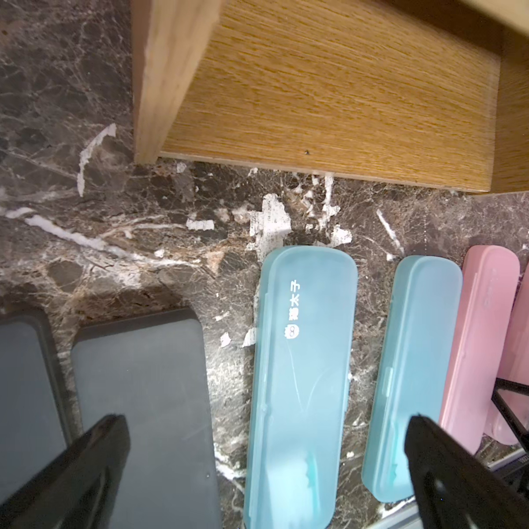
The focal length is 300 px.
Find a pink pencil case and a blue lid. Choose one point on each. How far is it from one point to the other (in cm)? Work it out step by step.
Pink pencil case: at (491, 263), depth: about 30.2 cm
Blue lid: at (429, 278), depth: about 26.5 cm
Difference across the image: about 8.5 cm
Depth difference = 30.2 - 26.5 = 3.7 cm
Straight-line distance = sqrt(difference across the image^2 + depth difference^2) = sqrt(8.5^2 + 3.7^2) = 9.3 cm
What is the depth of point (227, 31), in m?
0.167
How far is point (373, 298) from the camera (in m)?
0.264
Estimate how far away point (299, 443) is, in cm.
22.1
